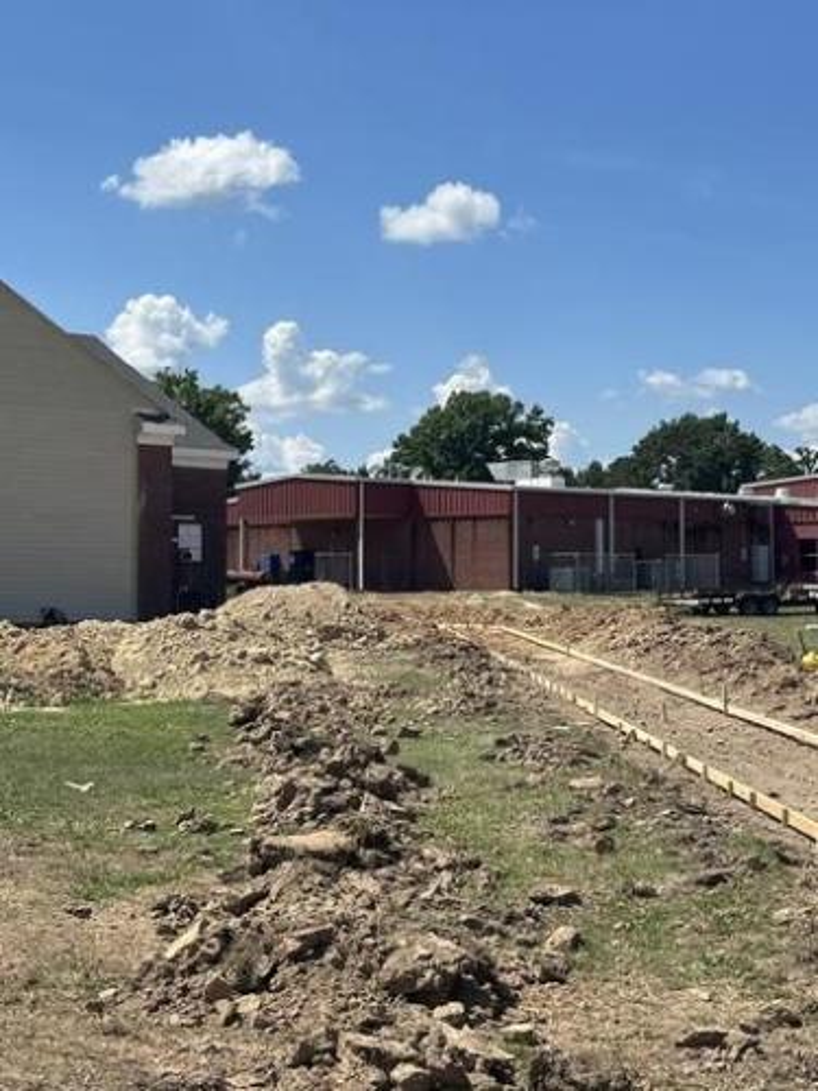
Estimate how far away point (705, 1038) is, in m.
6.254
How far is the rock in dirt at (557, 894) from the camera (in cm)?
867.2
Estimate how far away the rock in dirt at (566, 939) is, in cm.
778.5
